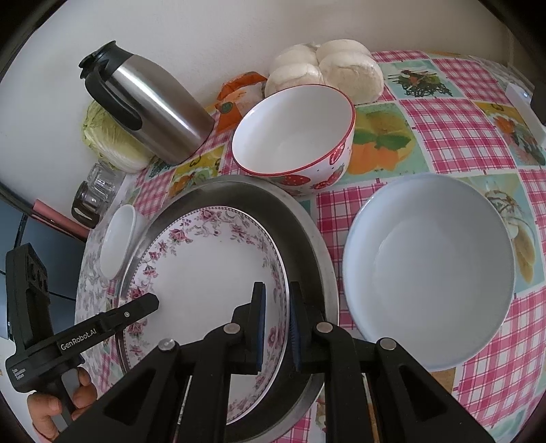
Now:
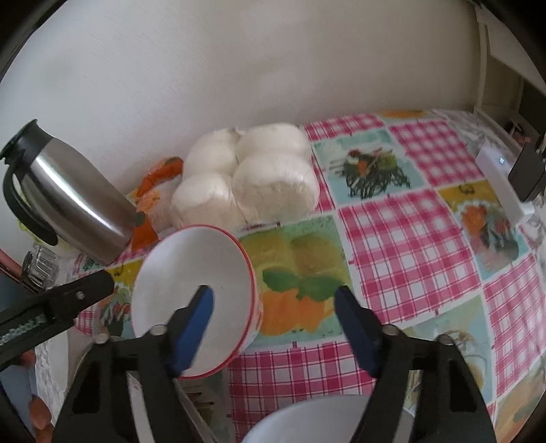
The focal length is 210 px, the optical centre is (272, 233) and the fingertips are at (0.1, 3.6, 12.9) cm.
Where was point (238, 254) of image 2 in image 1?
[340, 97]
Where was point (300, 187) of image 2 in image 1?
[372, 71]
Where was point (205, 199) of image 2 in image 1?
[301, 74]
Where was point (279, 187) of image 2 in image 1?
[357, 69]
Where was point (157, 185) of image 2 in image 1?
[238, 88]
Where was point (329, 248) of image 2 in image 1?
[395, 119]
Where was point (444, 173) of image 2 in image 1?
[478, 94]
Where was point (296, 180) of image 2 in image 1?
[368, 65]
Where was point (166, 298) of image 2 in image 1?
[262, 147]
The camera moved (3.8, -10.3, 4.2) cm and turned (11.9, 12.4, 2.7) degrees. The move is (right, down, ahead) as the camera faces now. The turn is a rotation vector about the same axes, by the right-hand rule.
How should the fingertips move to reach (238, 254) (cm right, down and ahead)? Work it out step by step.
Match in image 1: (340, 97)
Lens distortion: too large to triangulate
Depth ~ 13.9 cm
Right of the camera = (x - centre x) * depth / focal length = (238 - 272) * 13.9 / 210 = -2.3 cm
Down from the camera = (y - centre y) * depth / focal length = (254 - 233) * 13.9 / 210 = 1.4 cm
Offset = (right, down, depth) - fingertips = (-2.3, 1.4, 13.9) - (0.1, 3.6, 12.9) = (-2.4, -2.2, 1.0) cm
Between the fingers? no
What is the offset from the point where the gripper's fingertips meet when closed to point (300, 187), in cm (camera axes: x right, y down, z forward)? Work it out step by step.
Match in image 1: (372, 71)
Lens distortion: too large to triangulate
Depth ~ 16.5 cm
Right of the camera ~ 2.3 cm
Down from the camera ~ -3.8 cm
Offset = (right, down, depth) - fingertips = (2.3, -3.8, 16.5) - (0.1, 3.6, 12.9) = (2.2, -7.4, 3.6) cm
Between the fingers? no
